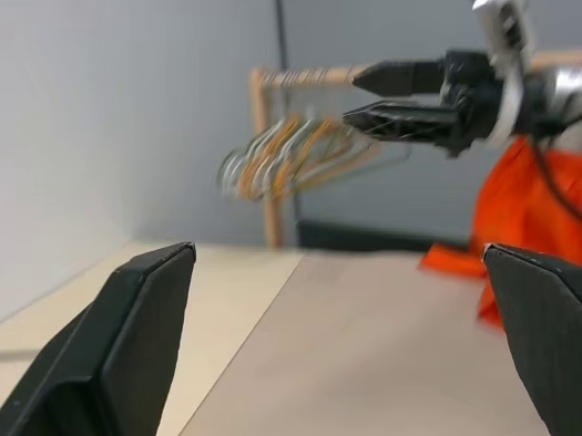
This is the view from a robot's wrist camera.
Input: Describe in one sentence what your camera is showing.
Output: A blurry view over a pale work surface shows a wooden rack with white and orange hangers, another robot arm with a black gripper, and bright orange-red fabric on the right, with my own dark gripper fingers at the edges.
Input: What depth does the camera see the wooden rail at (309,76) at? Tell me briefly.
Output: About 703 millimetres.
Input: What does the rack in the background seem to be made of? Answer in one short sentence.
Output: It seems to be made of light-coloured wood.
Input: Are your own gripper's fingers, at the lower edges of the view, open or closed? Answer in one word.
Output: Open
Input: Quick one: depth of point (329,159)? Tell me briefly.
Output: Its depth is about 725 millimetres.
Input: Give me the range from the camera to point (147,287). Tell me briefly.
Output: Somewhere near 75 millimetres.
